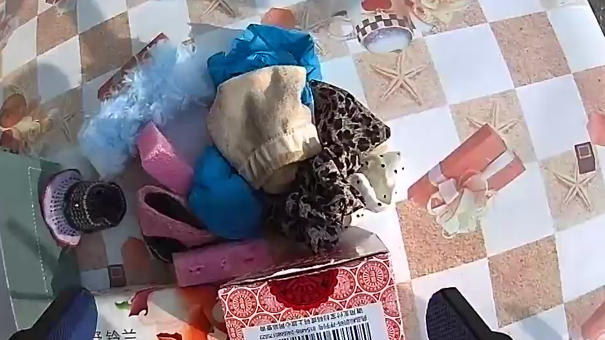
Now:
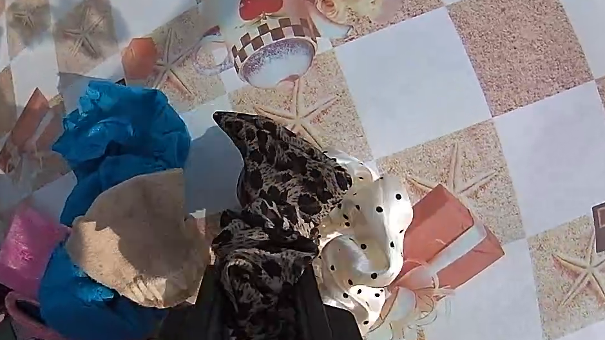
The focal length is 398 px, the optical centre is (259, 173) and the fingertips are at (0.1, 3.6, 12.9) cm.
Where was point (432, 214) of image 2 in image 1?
[482, 141]
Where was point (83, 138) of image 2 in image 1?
[244, 61]
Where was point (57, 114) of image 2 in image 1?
[189, 53]
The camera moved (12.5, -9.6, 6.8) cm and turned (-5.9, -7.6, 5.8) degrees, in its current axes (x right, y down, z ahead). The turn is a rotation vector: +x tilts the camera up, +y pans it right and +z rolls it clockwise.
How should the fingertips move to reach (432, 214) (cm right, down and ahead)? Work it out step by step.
Same point in image 1: (482, 141)
Lens distortion: too large to triangulate
Depth ≈ 19.0 cm
Right of the camera ≈ 8.9 cm
Down from the camera ≈ 2.1 cm
Offset = (right, down, depth) - fingertips = (8.9, 2.1, 19.0) - (0.1, 3.6, 12.9) = (8.8, -1.5, 6.1) cm
Between the fingers? no
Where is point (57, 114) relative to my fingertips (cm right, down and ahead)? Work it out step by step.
Same point in image 1: (189, 53)
Lens distortion: too large to triangulate
Depth ≈ 28.4 cm
Right of the camera ≈ -16.0 cm
Down from the camera ≈ -4.7 cm
Offset = (right, down, depth) - fingertips = (-16.0, -4.7, 28.4) - (0.1, 3.6, 12.9) = (-16.1, -8.3, 15.5) cm
Between the fingers? no
